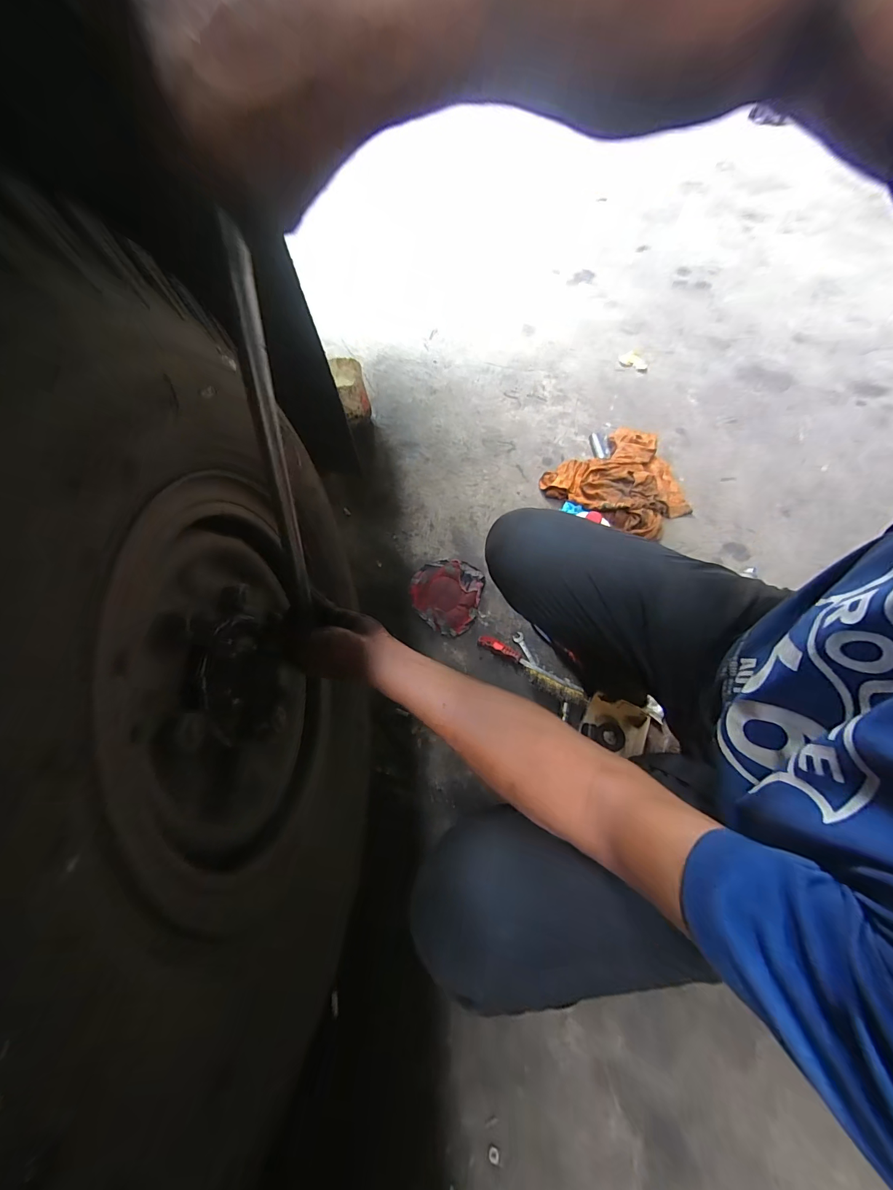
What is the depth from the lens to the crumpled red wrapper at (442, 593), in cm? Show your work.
Opposite edges: (448, 560), (448, 637)
True span across the view ~ 17.7 cm
Span in the image = 637 - 560 = 77 px
Focal length ~ 390 px
Depth = focal length * true span / span in the image = 390 * 17.7 / 77 = 89.6 cm
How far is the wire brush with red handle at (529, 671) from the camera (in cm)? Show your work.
Opposite edges: (477, 639), (586, 704)
True span across the view ~ 26.2 cm
Span in the image = sqrt((586 - 477)**2 + (704 - 639)**2) = 127 px
Depth = focal length * true span / span in the image = 390 * 26.2 / 127 = 80.5 cm
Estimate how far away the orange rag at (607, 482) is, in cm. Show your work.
Opposite edges: (548, 498), (654, 434)
True span across the view ~ 31.6 cm
Span in the image = sqrt((654 - 548)**2 + (498 - 434)**2) = 124 px
Depth = focal length * true span / span in the image = 390 * 31.6 / 124 = 99.4 cm
